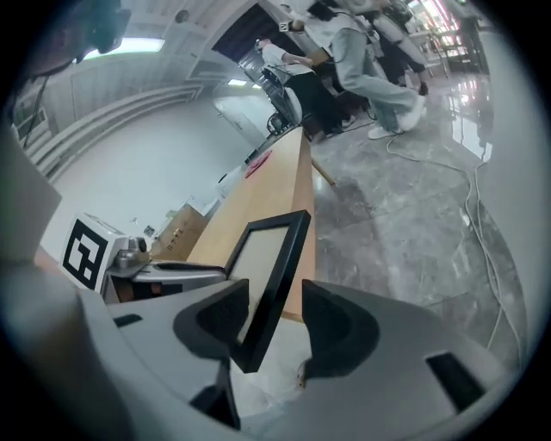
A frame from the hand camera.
Operator: Compare the depth of the spot at pixel (176,169) and the spot at pixel (297,190). Which is farther?
1) the spot at pixel (176,169) 2) the spot at pixel (297,190)
Robot: 1)
Operator: Tell me how far it is between the spot at pixel (170,184) and the spot at pixel (331,150).
1) 6.37 m 2) 3.69 m 3) 10.99 m 4) 2.14 m
Robot: 4)
Operator: What's the z-distance of the spot at pixel (337,133) from the camera?
1) 5.34 m 2) 1.32 m 3) 2.66 m 4) 10.72 m
Robot: 2)
Operator: Let me check the distance from the spot at pixel (297,190) to the spot at pixel (268,211).
1) 0.06 m 2) 0.03 m
Robot: 1)
Operator: what is distance of the spot at pixel (268,211) to the camera
1) 0.49 m 2) 2.37 m 3) 1.08 m 4) 0.22 m
Robot: 4)
Operator: How far away does the spot at pixel (170,184) sit from the point where this was shot?
1) 1.57 m 2) 1.05 m
Robot: 1)
Operator: Find the depth of the spot at pixel (331,150).
1) 0.56 m 2) 0.27 m 3) 1.17 m 4) 2.47 m
Robot: 3)
Operator: Camera-to-spot at pixel (195,195) range?
1) 2.83 m 2) 1.84 m 3) 0.77 m 4) 1.19 m
Robot: 2)
